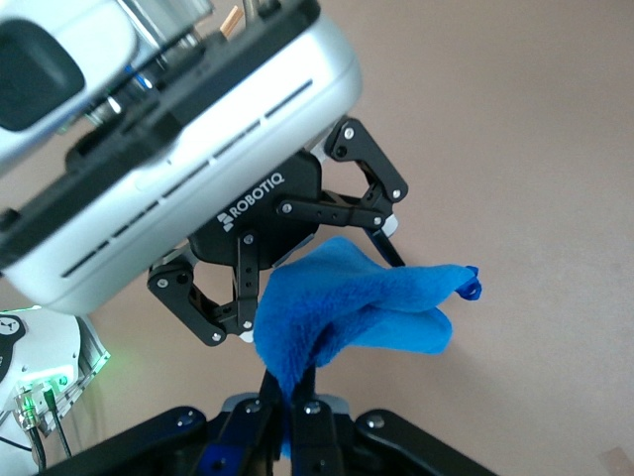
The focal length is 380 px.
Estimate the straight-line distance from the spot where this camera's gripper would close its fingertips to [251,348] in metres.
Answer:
0.424

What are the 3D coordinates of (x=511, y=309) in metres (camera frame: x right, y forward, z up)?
(0.219, 0.435, -0.080)

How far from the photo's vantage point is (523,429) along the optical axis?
0.415 metres

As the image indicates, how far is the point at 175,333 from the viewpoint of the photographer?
2.054ft

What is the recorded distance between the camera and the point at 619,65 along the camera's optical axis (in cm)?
42.3

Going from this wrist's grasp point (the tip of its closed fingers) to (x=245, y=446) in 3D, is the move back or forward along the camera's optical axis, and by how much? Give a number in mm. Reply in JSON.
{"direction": "back", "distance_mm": 70}

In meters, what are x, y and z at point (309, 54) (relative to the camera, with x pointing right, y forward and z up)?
(-0.003, 0.113, 0.055)

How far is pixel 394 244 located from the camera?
1.635 ft

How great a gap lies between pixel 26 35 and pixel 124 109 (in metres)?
0.029

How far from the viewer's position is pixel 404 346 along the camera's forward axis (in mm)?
185

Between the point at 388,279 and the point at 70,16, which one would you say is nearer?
the point at 70,16

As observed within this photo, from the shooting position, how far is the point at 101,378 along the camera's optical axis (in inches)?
26.89

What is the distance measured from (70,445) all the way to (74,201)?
0.797 meters

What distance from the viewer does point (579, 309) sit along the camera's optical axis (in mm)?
409

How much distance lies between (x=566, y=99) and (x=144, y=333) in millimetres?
703

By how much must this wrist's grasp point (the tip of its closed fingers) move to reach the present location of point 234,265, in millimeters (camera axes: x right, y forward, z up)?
(-35, 42, 46)

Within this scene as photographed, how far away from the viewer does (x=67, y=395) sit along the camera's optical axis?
0.710m

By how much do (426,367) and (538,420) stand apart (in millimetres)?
126

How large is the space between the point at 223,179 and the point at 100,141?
0.135ft

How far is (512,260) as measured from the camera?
44.1 cm

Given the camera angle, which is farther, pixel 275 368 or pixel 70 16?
pixel 275 368

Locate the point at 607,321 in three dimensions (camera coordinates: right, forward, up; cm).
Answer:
(30.2, 39.7, -8.6)

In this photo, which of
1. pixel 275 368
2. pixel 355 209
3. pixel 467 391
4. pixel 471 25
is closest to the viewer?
pixel 275 368

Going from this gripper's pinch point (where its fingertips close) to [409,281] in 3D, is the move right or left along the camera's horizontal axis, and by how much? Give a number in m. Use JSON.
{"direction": "right", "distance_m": 0.047}

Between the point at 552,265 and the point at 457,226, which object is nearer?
the point at 552,265

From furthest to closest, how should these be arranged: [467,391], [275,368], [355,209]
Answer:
[467,391] > [355,209] > [275,368]

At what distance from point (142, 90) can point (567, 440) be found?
1.619 ft
